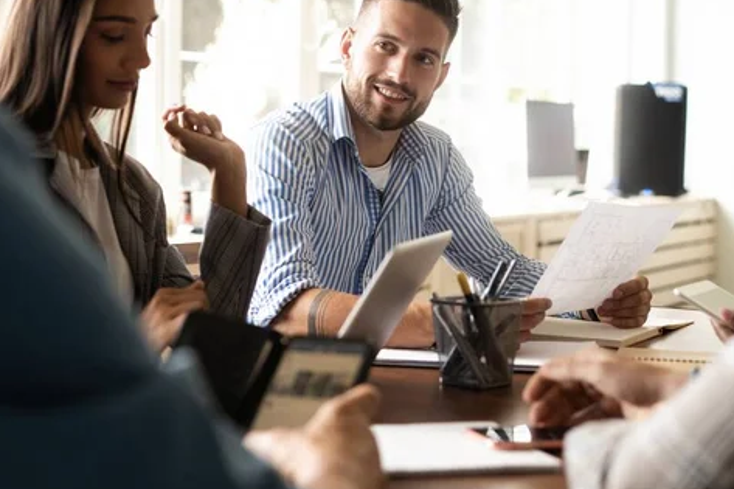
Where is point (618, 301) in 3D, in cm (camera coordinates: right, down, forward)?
(44, 10, 213)

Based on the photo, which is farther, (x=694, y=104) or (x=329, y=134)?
(x=694, y=104)

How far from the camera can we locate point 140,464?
1.81 feet

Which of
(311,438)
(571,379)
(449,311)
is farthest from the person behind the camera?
(449,311)

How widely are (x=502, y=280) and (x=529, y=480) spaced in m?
0.60

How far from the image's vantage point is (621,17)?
6.76 meters

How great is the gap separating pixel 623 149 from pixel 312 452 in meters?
5.55

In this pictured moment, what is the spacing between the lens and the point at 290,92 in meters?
4.41

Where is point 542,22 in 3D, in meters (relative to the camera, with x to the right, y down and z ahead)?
(0.90, -1.14, 6.25)

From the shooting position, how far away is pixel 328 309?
78.9 inches

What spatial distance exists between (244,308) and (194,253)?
1268 millimetres

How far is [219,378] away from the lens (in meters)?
1.14

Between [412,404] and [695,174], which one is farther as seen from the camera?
[695,174]

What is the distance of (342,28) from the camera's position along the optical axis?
4677mm

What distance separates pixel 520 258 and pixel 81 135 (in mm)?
1012

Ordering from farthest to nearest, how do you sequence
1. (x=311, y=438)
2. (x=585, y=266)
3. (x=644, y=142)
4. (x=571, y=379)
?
1. (x=644, y=142)
2. (x=585, y=266)
3. (x=571, y=379)
4. (x=311, y=438)

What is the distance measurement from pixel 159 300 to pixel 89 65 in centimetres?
45

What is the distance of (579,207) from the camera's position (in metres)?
5.27

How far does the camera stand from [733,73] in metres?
6.64

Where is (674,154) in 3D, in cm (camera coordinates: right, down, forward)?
(158, -46, 623)

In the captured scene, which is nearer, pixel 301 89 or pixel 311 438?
pixel 311 438

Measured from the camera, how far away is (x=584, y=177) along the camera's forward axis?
6028mm

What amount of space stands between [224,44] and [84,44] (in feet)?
7.64
